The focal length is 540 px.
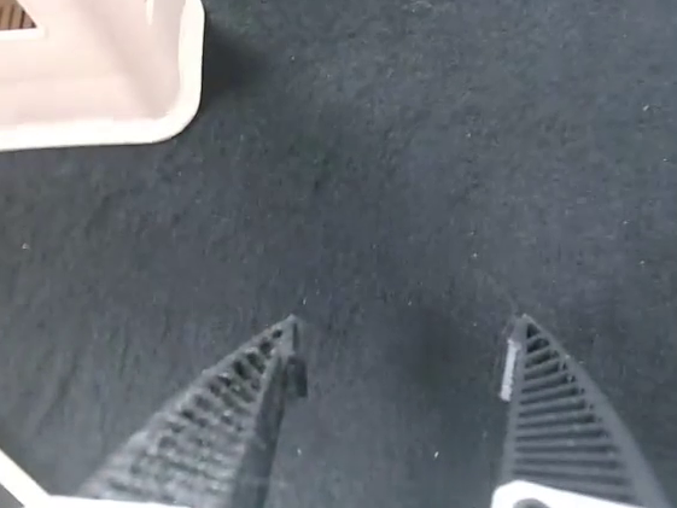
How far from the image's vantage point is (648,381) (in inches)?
6.53

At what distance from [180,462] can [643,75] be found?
203 millimetres

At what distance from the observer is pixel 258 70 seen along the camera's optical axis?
0.211 m

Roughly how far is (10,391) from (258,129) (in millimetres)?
121

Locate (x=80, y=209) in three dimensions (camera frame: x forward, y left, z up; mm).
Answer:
(198, 92, 16)

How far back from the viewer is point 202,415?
0.099 m

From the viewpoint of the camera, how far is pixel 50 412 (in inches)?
6.95

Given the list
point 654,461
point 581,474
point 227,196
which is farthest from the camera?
point 227,196

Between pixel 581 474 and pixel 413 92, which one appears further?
pixel 413 92

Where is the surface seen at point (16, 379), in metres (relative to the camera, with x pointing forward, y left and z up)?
(0.181, 0.105, -0.041)

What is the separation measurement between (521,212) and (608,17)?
8.9 centimetres

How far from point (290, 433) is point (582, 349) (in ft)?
0.315

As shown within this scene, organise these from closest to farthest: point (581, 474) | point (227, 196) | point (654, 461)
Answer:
point (581, 474)
point (654, 461)
point (227, 196)

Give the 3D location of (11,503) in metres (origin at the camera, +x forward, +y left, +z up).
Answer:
(0.168, 0.100, -0.076)

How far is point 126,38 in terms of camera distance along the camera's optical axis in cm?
16.5

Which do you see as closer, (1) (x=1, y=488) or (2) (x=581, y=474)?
(2) (x=581, y=474)

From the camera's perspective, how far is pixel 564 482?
84mm

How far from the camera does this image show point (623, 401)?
0.165 m

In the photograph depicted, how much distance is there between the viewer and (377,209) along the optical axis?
190 millimetres

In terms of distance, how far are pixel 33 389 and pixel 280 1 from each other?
0.167 meters

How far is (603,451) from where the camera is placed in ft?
0.291

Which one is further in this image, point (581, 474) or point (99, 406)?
point (99, 406)

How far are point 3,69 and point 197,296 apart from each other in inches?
3.53
